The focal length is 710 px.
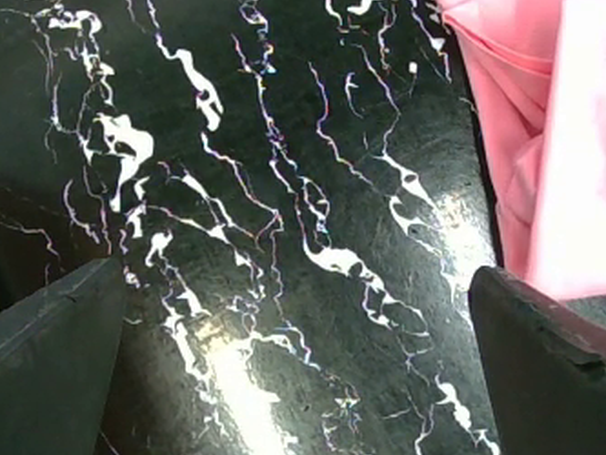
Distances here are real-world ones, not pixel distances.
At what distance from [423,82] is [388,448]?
213 millimetres

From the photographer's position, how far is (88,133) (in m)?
0.417

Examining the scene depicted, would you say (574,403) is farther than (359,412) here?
No

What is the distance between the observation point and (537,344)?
111 millimetres

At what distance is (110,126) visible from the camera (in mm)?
418

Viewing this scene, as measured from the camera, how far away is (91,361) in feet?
0.425

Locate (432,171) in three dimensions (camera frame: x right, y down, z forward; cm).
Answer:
(7.6, -3.3, 41.5)

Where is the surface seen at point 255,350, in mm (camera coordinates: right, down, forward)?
(-27, 70, 413)

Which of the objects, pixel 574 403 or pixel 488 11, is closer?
pixel 574 403

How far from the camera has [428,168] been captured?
16.33 inches

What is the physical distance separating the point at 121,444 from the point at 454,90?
282 millimetres

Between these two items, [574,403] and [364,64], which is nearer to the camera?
[574,403]

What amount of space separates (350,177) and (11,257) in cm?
20.3

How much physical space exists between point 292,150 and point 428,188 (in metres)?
0.083

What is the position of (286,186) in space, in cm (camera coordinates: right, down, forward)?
(-1.0, -2.4, 41.5)

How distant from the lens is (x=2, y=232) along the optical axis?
0.416 meters

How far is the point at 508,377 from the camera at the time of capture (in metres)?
0.127

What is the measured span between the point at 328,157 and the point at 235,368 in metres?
0.133

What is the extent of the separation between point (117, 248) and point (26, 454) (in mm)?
323

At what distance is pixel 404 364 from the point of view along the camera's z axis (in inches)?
16.21

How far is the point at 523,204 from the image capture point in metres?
0.388
